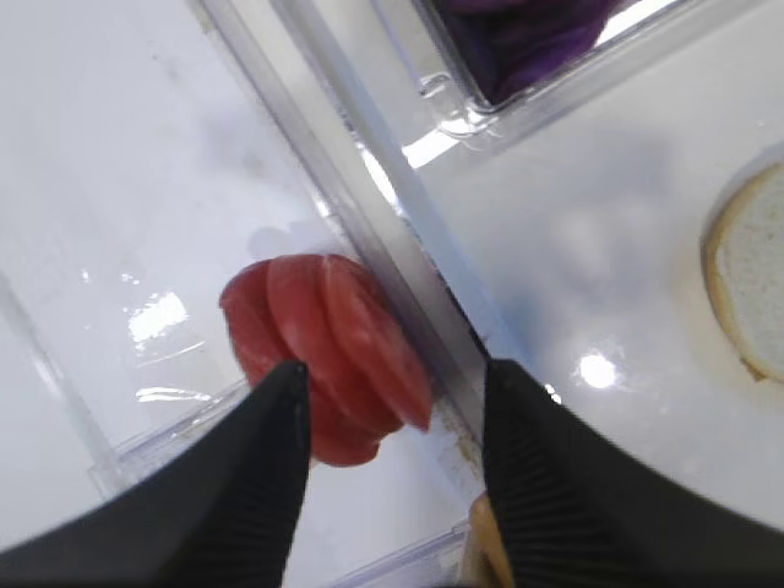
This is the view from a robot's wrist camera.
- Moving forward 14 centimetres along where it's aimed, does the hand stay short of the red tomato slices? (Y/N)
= N
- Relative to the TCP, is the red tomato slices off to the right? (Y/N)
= N
